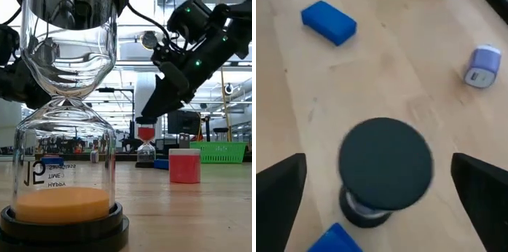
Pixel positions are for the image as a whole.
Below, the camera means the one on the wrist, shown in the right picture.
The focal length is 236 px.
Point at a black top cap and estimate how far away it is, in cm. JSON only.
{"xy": [386, 165], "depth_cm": 10.3}
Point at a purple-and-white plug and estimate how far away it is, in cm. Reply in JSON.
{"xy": [483, 65], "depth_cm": 24.2}
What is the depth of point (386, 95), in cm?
25.2
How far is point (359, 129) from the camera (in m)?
0.11
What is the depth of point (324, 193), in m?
0.20
